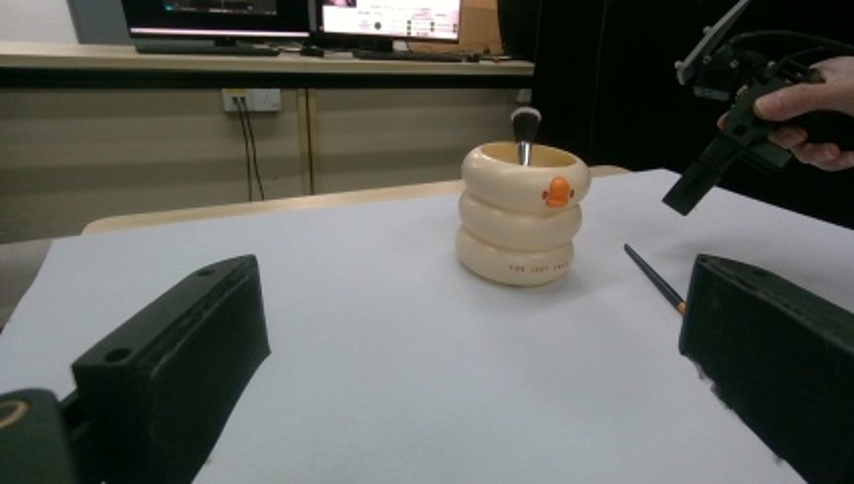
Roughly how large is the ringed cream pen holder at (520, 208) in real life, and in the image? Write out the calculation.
Real span ≈ 9.7 cm
Edge pixels: (459, 208), (581, 221)
Span in pixels = √((581 − 459)² + (221 − 208)²) = 123 px
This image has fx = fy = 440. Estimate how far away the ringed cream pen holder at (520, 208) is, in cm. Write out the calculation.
Distance = focal length × real span / span in pixels = 440 × 9.7 / 123 = 34.7 cm
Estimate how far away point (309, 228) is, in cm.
42.7
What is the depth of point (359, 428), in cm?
21.9
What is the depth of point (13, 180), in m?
1.169
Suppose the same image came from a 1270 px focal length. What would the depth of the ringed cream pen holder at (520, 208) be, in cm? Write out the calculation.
Distance = focal length × real span / span in pixels = 1270 × 9.7 / 123 = 100.2 cm
